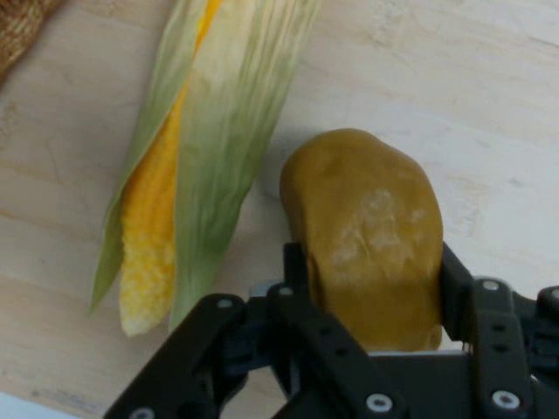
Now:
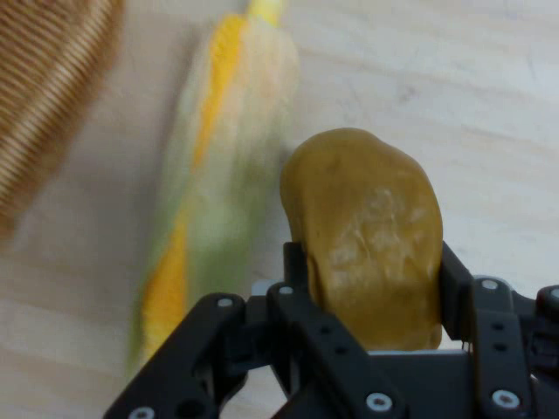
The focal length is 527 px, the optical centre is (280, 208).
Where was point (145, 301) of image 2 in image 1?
[131, 207]
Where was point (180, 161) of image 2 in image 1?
[182, 35]
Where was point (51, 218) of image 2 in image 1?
[26, 113]
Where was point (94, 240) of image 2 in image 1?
[77, 142]
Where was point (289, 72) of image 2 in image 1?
out of view
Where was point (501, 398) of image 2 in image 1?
on the gripper
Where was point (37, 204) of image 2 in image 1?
[11, 95]
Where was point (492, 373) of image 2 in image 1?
on the gripper
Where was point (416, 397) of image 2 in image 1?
on the gripper
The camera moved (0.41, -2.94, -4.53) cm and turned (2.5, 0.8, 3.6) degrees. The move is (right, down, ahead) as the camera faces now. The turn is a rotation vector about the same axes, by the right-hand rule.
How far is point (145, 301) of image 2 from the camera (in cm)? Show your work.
Same point in image 1: (131, 207)
Lens distortion: small
Without the rotation = (131, 207) rotated by (-2.5, -0.8, -3.6) degrees = (124, 240)
Disparity in y = 240 - 301 = -61 px
Pixels from centre = 240 - 208 = 32 px
Depth = (focal length × move down - pixels from centre × move ahead) / disparity = (527 × (-2.94) - 32 × (-4.53)) / (-61) = (-1549.38 - (-144.96)) / (-61) = -1404.42 / (-61) = 23.0 cm
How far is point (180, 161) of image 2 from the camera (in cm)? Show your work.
Same point in image 1: (182, 35)
Lens distortion: small
Without the rotation = (182, 35) rotated by (-2.5, -0.8, -3.6) degrees = (166, 66)
Disparity in y = 66 - 161 = -95 px
Pixels from centre = 66 - 208 = -142 px
Depth = (focal length × move down - pixels from centre × move ahead) / disparity = (527 × (-2.94) - (-142) × (-4.53)) / (-95) = (-1549.38 - 643.26) / (-95) = -2192.64 / (-95) = 23.1 cm
